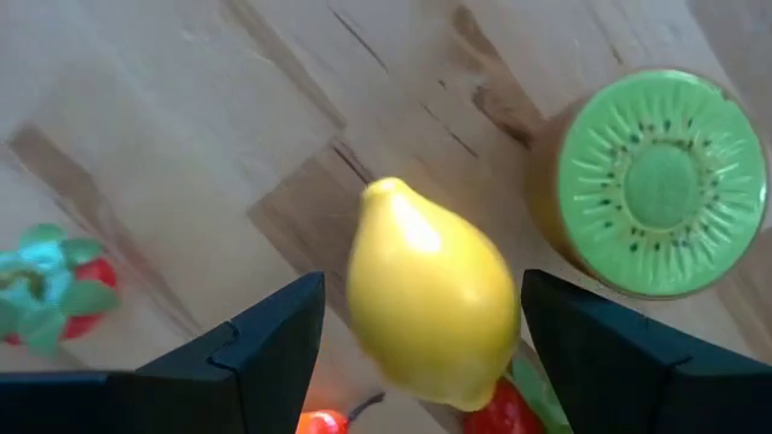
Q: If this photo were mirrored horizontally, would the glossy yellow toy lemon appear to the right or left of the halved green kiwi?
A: right
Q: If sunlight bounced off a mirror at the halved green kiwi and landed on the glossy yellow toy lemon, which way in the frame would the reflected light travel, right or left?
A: left
